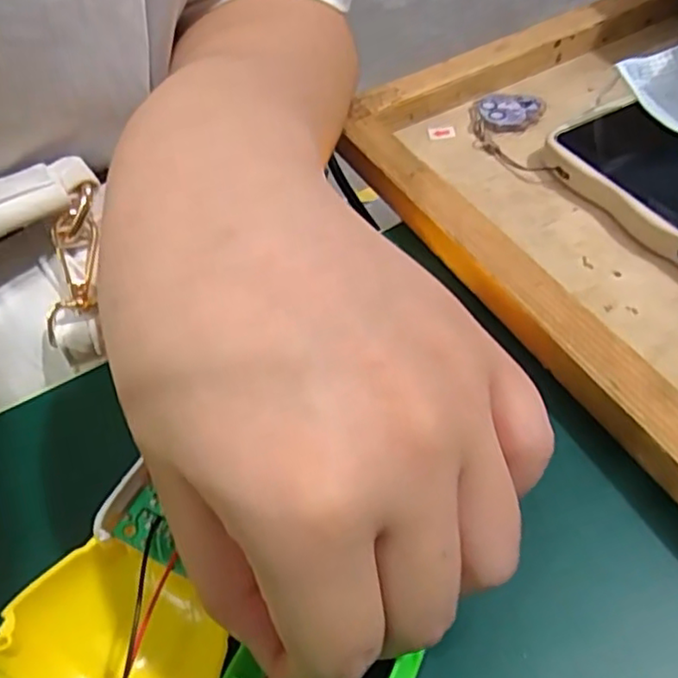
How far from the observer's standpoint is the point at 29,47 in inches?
7.39

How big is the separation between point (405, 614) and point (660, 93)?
231 millimetres

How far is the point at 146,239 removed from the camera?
0.416ft

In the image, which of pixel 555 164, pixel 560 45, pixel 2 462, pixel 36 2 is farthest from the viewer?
pixel 560 45

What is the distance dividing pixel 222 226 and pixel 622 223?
183mm

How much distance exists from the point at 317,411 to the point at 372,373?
13 millimetres

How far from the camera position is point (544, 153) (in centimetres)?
27.6

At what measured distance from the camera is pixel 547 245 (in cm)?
24.9

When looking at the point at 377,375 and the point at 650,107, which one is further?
the point at 650,107

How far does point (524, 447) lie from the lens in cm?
13.6

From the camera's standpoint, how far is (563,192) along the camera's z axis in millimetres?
265

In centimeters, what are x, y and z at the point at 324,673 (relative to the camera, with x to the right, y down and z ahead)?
(-0.3, 6.3, 12.1)

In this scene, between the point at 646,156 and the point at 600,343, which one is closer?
the point at 600,343

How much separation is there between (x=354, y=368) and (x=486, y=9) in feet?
7.04

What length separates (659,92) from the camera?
10.06 inches

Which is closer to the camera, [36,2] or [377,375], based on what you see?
[377,375]

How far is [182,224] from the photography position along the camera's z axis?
125 millimetres

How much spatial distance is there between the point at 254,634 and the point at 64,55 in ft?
0.58

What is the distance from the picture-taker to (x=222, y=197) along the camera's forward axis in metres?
0.13

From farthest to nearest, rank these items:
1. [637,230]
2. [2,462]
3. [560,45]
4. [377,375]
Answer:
[560,45] > [637,230] > [2,462] > [377,375]

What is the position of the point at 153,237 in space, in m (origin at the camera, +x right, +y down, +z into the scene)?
(-0.036, -0.020, 0.126)

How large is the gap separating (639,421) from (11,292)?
21.1cm

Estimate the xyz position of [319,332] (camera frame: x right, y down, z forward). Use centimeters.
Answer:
(-0.3, -0.1, 11.5)
